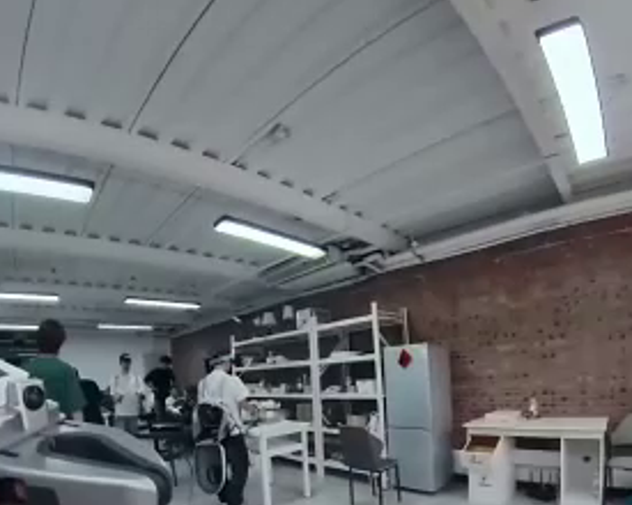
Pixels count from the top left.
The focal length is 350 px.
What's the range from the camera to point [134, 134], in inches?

about 91.7in

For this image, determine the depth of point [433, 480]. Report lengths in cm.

about 280.4cm

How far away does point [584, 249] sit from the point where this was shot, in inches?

about 114.3in

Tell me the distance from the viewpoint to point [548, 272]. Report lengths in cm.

about 311.2cm

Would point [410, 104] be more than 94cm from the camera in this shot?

yes

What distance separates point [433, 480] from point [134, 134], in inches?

about 156.3in

